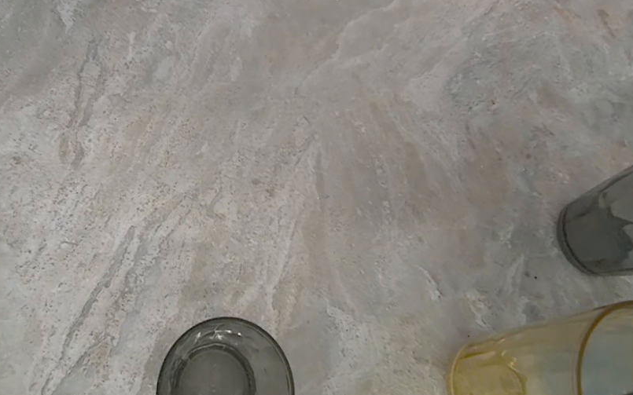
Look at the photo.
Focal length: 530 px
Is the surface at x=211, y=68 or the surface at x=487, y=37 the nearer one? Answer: The surface at x=211, y=68
